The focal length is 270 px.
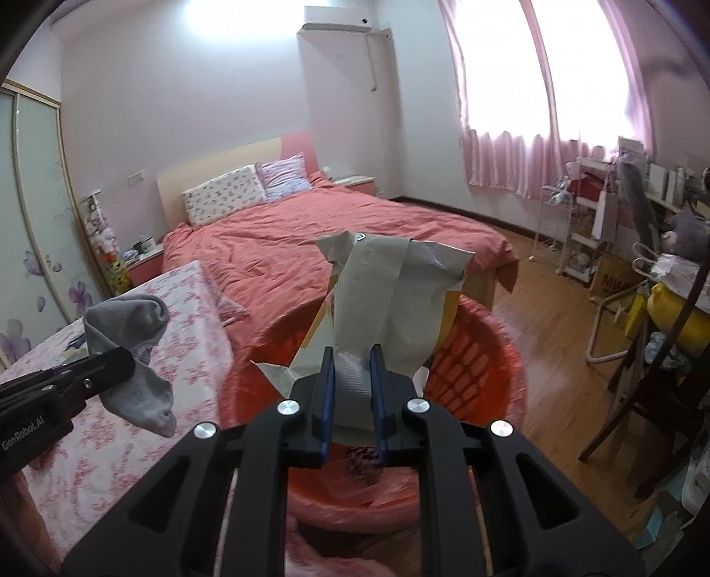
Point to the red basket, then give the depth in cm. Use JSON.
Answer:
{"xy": [479, 369], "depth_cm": 26.4}

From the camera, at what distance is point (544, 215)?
1749 mm

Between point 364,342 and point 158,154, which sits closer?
point 364,342

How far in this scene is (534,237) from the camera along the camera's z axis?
76.85 inches

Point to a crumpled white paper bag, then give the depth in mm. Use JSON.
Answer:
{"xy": [386, 293], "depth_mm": 122}

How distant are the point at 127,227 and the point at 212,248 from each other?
1.318m

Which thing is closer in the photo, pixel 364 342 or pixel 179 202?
pixel 364 342

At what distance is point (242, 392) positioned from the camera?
232 mm

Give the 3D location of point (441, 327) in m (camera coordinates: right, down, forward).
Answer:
(0.043, 0.018, 0.129)

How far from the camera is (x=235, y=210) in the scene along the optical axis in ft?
6.523

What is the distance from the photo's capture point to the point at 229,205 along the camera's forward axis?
196.8cm

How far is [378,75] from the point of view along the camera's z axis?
7.915 feet

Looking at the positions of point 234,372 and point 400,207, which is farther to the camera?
point 400,207

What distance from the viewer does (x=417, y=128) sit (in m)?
2.558

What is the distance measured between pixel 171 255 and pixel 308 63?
88.42 inches

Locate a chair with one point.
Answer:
[631,405]

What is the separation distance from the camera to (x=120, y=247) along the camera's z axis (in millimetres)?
1788

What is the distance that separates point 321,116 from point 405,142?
3.352 feet

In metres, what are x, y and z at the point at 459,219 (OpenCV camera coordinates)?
(0.488, -0.325, 1.167)

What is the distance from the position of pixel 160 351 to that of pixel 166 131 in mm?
2452
